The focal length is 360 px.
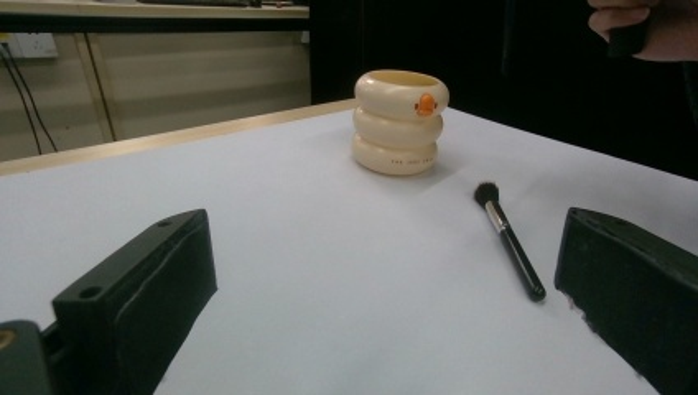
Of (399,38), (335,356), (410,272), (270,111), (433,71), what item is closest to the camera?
(335,356)

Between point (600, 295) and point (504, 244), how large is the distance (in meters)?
0.239

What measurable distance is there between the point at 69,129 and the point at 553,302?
1533 millimetres

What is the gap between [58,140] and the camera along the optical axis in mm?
1232

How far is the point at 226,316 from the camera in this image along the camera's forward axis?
216 millimetres

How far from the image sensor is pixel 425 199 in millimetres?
359

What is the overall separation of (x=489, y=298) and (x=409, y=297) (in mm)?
57

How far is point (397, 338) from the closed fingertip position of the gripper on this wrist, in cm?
12.8

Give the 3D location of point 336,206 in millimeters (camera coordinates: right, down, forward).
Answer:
(-10, 8, 334)

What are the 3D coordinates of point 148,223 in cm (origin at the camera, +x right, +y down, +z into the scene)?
(-16.2, 2.1, 29.0)

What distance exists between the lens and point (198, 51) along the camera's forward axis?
1.448 metres

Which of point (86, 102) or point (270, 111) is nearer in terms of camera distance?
point (86, 102)

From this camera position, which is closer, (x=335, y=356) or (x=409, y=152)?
(x=335, y=356)

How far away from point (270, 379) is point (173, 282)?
0.137m

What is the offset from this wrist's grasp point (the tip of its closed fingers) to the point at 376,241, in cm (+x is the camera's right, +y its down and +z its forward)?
(1.3, 2.9, 18.1)

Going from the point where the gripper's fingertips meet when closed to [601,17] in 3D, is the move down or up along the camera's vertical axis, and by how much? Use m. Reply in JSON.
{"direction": "up", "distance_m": 0.151}

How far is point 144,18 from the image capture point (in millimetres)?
942

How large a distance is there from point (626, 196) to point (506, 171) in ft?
0.422

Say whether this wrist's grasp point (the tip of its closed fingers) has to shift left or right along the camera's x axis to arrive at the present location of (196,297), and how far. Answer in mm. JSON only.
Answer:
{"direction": "left", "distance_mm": 45}

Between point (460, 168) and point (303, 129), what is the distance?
222mm

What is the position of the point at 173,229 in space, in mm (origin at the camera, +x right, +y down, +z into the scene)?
(-36, 7, 74)

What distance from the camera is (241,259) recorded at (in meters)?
0.261

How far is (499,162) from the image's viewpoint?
455mm

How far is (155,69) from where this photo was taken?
136.6cm

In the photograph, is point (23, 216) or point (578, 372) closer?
point (578, 372)

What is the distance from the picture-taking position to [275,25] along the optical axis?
1216 millimetres

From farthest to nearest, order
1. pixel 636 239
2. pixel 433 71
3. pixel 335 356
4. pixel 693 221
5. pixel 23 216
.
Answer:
pixel 433 71, pixel 693 221, pixel 23 216, pixel 335 356, pixel 636 239
